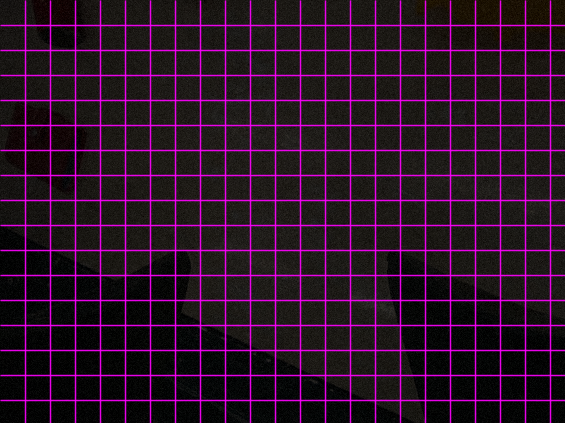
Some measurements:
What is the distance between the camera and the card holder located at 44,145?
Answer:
38.2 centimetres
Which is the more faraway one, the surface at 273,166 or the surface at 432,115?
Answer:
the surface at 273,166
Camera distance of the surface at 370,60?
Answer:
26.6 centimetres
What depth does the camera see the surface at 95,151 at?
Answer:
38.0 centimetres
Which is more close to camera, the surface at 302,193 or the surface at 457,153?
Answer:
the surface at 457,153
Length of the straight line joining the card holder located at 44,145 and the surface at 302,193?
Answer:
30.5 centimetres
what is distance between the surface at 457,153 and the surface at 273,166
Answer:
14.4 centimetres
